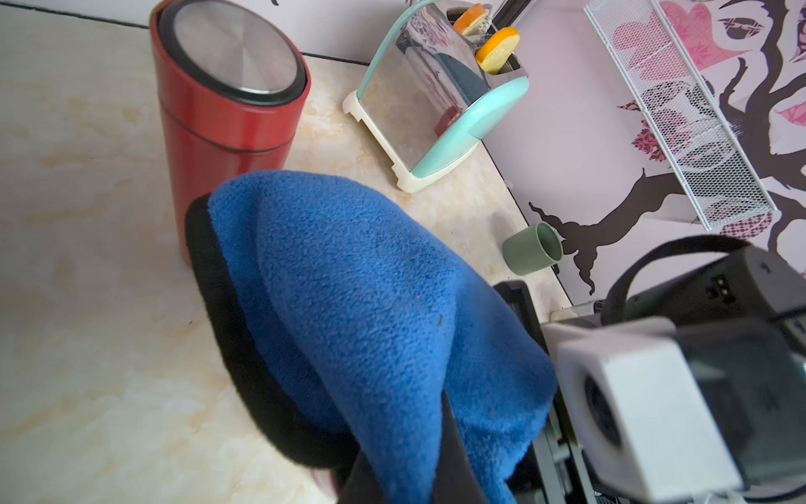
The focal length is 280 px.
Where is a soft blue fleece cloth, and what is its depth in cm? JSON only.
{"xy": [376, 322], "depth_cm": 7.4}
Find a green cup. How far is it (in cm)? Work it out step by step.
Location: (533, 249)
Edge pixels: (505, 260), (559, 238)
Size in pixels = √((559 - 505)² + (260 - 238)²) = 58 px
Physical size ≈ 10.5 cm
Distance = focal length × physical size / size in pixels = 280 × 10.5 / 58 = 50.7 cm
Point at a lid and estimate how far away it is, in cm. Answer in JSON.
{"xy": [231, 49], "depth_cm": 12.3}
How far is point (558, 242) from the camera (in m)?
0.53
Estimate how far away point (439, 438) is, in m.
0.06
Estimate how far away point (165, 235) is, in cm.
26.9
